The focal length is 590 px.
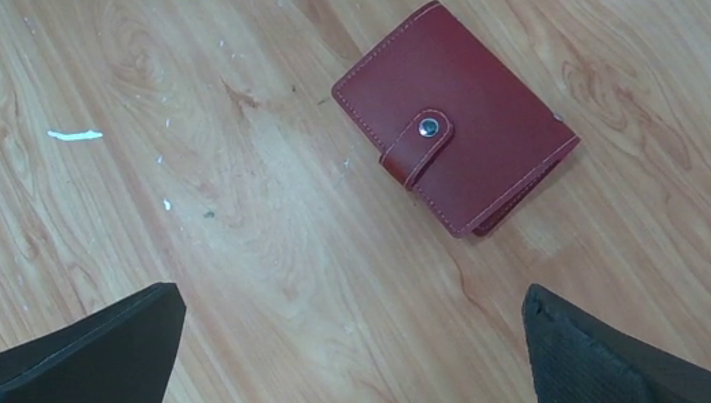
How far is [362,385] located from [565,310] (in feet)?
0.634

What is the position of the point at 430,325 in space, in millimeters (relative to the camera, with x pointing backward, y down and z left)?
(-296, 63, -39)

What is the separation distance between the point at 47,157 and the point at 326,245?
172mm

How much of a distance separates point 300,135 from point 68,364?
0.774 feet

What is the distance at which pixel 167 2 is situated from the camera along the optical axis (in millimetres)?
349

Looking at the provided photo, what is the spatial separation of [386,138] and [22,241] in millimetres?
215

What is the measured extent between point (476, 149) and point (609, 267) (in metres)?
0.089

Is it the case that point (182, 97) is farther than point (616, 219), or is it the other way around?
point (182, 97)

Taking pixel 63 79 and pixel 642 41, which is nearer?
pixel 642 41

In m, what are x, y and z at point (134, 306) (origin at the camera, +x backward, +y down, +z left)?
(-0.126, 0.023, 0.047)

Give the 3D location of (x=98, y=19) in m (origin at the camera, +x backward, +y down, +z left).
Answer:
(-0.354, -0.107, 0.152)

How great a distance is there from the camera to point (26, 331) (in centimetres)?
32.5

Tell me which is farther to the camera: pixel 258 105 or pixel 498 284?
pixel 258 105

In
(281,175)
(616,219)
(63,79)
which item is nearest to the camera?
(616,219)

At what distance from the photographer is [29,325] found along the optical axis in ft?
1.067

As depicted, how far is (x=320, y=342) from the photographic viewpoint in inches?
11.90

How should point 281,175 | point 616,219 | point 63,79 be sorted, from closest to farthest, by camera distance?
point 616,219, point 281,175, point 63,79

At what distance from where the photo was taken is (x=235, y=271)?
0.315 metres

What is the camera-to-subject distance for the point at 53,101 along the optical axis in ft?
1.141

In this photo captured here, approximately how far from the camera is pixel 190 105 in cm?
33.5

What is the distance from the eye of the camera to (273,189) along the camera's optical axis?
1.050 ft

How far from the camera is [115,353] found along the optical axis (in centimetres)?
11.4

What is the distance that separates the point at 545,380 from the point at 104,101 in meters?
0.302
